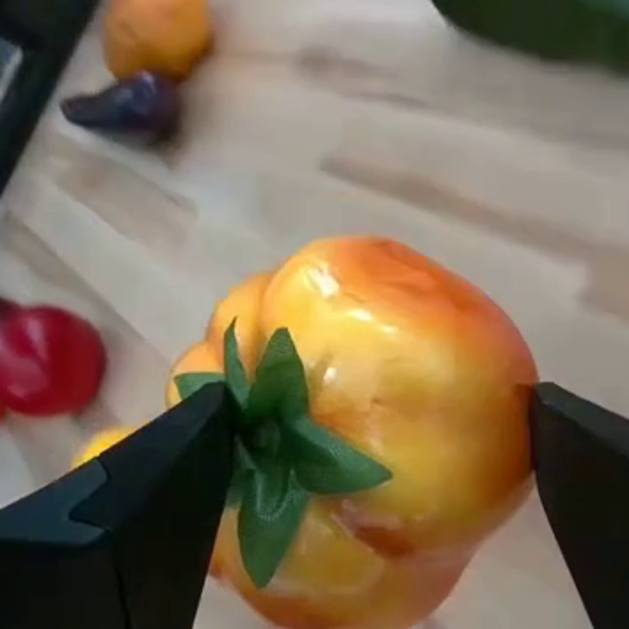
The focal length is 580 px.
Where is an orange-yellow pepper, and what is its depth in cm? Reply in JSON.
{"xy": [368, 400], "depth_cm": 9.5}
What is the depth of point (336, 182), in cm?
28.9
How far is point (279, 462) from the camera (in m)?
0.098
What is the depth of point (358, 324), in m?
0.100
